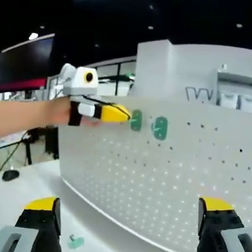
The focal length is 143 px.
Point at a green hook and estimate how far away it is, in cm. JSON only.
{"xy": [136, 120], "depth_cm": 29.8}
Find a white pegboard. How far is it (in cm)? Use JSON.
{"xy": [180, 182], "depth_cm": 25.3}
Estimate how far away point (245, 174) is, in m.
0.176
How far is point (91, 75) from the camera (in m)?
0.295
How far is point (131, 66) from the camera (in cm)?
362.3
